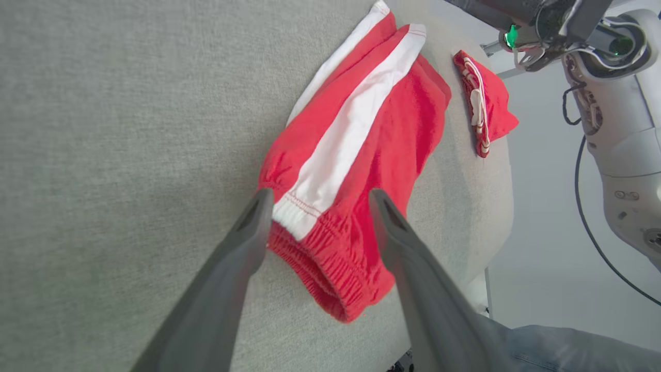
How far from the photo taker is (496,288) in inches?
47.84

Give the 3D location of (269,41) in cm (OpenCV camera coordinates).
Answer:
(-4.9, -11.0, 20.5)

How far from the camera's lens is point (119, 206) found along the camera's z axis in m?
0.134

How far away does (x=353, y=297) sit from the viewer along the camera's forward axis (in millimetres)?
156

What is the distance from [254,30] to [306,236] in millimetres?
165

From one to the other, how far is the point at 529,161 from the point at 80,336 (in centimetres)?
127.7

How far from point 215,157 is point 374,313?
212mm

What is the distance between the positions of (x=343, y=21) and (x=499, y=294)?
1.441 metres

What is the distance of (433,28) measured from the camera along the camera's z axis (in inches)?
15.72

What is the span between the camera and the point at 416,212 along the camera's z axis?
11.88 inches

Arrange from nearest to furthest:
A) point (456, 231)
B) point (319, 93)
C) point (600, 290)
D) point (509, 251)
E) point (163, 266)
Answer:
point (163, 266) → point (319, 93) → point (456, 231) → point (600, 290) → point (509, 251)

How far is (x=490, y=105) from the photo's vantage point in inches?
16.76

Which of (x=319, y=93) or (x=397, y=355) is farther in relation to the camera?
(x=397, y=355)

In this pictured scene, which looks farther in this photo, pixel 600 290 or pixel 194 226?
pixel 600 290

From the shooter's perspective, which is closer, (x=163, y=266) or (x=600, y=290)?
(x=163, y=266)

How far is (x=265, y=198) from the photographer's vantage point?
0.318ft

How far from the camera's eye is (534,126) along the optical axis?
93.8cm

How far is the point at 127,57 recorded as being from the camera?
145 mm

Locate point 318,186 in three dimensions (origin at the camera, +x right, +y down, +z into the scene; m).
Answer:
(-0.007, 0.006, 0.154)

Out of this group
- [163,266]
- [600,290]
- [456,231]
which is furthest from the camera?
[600,290]

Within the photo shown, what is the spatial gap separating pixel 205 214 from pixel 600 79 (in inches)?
14.92

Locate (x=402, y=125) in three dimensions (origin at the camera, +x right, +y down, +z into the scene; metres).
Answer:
(0.078, -0.055, 0.274)

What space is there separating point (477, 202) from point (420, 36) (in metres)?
0.277
